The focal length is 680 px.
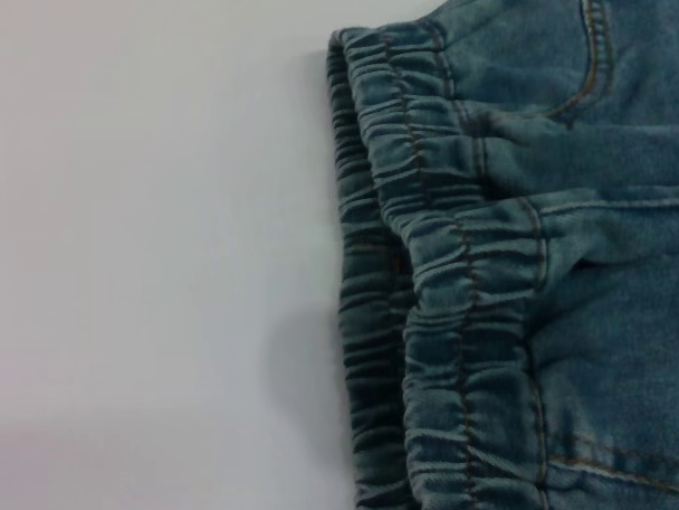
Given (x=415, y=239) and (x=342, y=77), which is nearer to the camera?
(x=415, y=239)

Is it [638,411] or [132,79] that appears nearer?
[638,411]

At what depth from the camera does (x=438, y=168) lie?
288 millimetres

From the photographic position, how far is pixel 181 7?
360 mm

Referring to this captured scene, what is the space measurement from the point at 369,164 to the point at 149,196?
0.10 m

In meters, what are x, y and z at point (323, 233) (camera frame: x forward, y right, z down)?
(0.291, -0.007, -0.009)

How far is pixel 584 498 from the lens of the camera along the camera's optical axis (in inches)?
8.64

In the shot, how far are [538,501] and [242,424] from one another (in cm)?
10.5

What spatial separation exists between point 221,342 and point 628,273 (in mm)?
154

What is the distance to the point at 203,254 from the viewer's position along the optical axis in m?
0.28

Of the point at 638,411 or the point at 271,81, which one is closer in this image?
the point at 638,411

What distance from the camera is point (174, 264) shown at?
0.927 feet

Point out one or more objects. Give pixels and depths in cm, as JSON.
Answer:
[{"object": "ruffled waist", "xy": [447, 276], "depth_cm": 22.9}]

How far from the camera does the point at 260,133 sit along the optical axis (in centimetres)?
31.7

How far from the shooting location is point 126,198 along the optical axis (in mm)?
299

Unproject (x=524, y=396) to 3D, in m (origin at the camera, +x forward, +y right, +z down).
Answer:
(0.228, 0.061, 0.047)

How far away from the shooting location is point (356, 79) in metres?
0.31

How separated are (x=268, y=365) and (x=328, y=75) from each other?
149 millimetres
